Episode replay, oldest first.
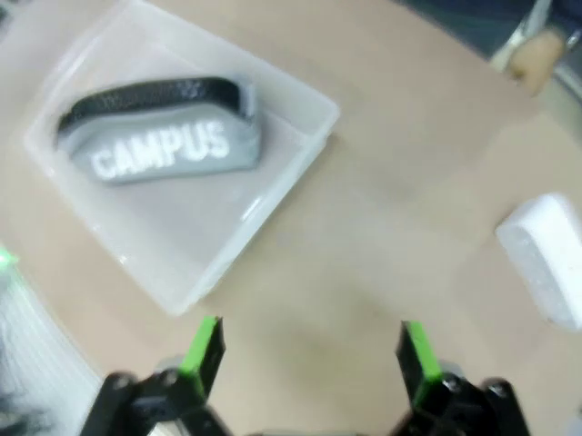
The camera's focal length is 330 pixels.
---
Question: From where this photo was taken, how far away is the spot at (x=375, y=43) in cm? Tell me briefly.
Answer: Roughly 33.2 cm.

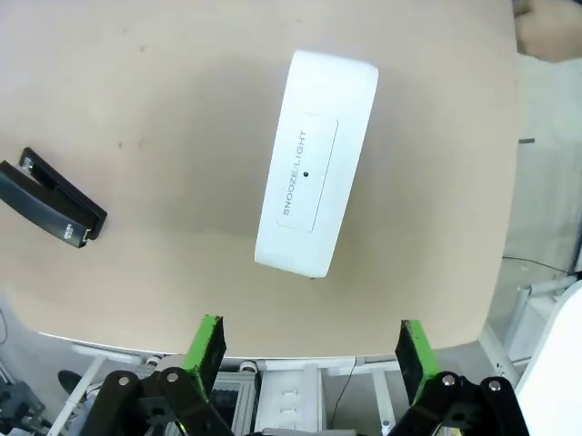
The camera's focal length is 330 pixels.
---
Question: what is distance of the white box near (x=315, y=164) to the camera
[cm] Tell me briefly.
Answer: About 17.6 cm.

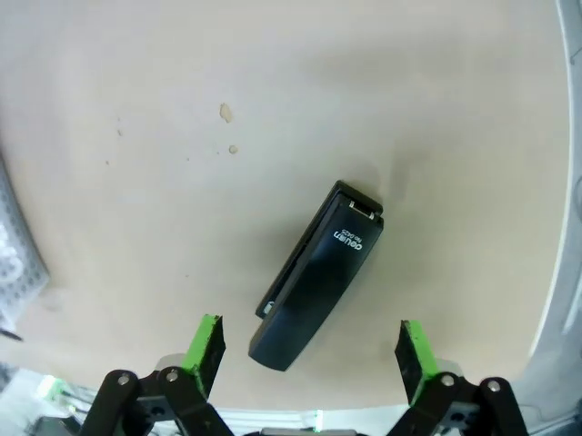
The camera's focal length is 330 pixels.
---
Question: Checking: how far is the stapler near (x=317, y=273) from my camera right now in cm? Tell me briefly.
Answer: I'd estimate 17.2 cm.

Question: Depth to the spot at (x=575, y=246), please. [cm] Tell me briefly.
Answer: Around 97.7 cm.

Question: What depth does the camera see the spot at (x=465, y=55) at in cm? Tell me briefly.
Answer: Roughly 14.9 cm from the viewpoint.

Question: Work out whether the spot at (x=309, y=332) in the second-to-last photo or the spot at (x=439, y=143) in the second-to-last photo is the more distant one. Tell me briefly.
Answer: I'd go with the spot at (x=309, y=332) in the second-to-last photo.

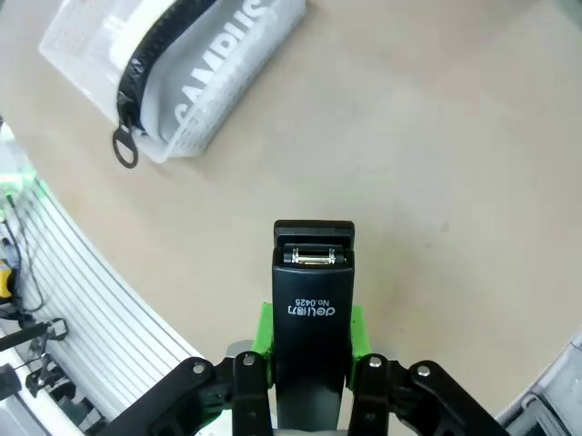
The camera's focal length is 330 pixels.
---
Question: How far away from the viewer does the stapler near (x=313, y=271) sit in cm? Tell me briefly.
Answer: Looks like 11.8 cm.

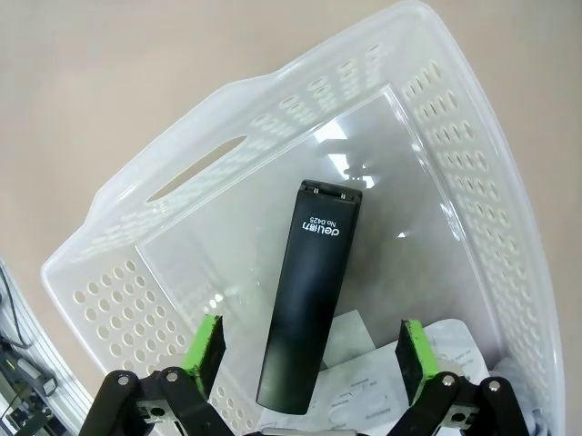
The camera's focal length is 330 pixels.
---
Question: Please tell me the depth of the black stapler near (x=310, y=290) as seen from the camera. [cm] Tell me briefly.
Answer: 15.9 cm, roughly.

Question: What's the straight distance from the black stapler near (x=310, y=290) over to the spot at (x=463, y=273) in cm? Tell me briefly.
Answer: The distance is about 9.4 cm.

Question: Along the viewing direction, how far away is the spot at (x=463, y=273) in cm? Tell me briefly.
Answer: I'd estimate 17.5 cm.

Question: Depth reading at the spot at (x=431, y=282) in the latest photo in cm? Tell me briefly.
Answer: Somewhere near 17.9 cm.

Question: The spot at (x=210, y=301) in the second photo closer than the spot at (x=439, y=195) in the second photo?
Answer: No.

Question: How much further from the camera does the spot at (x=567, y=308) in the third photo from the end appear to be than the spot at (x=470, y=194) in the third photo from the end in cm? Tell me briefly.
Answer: It's 89.6 cm deeper.

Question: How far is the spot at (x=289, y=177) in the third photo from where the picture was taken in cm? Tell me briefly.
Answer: The spot at (x=289, y=177) in the third photo sits about 19.6 cm away.

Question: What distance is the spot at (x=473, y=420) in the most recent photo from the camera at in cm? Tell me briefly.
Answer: Maybe 9.0 cm.

